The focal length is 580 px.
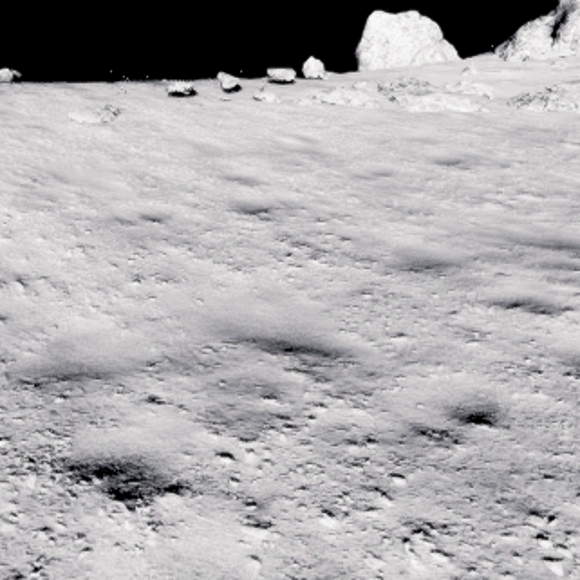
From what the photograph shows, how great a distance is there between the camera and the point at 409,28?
2191 cm

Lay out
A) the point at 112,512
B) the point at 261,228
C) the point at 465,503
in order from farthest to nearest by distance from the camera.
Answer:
the point at 261,228
the point at 465,503
the point at 112,512

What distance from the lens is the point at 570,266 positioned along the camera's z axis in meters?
6.75

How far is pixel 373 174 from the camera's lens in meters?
9.35

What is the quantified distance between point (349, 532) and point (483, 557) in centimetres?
60

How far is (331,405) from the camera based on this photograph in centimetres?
401

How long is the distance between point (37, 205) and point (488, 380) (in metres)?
5.04

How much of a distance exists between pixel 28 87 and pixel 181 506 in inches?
474

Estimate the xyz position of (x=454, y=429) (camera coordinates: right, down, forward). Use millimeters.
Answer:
(972, 849, 3940)

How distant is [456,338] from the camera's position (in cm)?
514

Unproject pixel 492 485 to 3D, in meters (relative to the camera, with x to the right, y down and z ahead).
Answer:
(1.04, 1.04, 3.49)

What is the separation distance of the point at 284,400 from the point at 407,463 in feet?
2.82

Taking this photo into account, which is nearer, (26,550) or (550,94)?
(26,550)

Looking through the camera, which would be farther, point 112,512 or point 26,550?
point 112,512

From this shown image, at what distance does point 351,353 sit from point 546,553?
6.36 ft

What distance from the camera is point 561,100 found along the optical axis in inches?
544

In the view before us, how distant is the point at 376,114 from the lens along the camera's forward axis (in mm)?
12273

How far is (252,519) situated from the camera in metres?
2.98

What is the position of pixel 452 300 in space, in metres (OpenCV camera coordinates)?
(1.45, 0.08, 5.81)

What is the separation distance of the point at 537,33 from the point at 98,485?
1921cm

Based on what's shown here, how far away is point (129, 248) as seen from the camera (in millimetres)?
5928

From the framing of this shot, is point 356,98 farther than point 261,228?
Yes

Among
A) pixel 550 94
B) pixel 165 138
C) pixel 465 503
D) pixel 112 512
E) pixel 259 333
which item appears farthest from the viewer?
pixel 550 94
